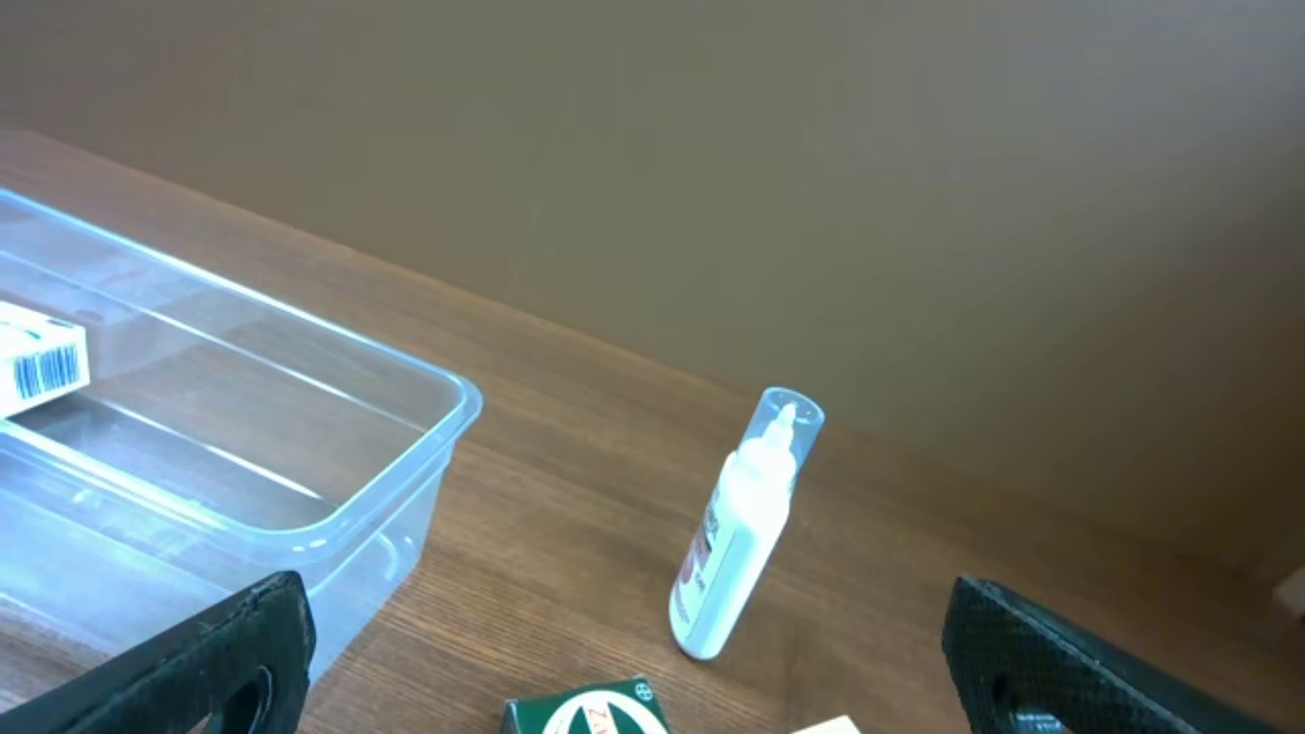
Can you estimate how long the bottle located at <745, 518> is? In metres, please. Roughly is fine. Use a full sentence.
The length of the bottle located at <745, 518> is about 0.14 metres.
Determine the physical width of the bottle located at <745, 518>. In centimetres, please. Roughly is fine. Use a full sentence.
In reality, the bottle located at <745, 518> is 4 centimetres wide.
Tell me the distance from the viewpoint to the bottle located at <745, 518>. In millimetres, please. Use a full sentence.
Looking through the camera, the bottle located at <745, 518> is about 296 millimetres away.
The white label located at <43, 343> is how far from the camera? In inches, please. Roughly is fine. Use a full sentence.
The white label located at <43, 343> has a depth from the camera of 12 inches.
